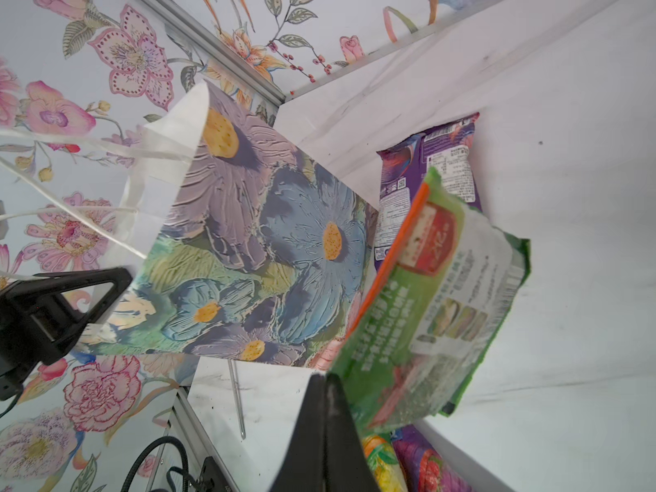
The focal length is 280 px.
The spot at pixel (527,60) closer than the spot at pixel (33,465)? True or false?

true

Measure the spot at pixel (33,465) to the spot at pixel (198,164), straight line.

72.0 centimetres

Depth reading at the spot at pixel (198,164)?

16.5 centimetres

how far is it the spot at pixel (527,60) to the spot at pixel (334,392)

38.7 centimetres

Let me know the depth of the spot at pixel (405,197).

32.9 centimetres

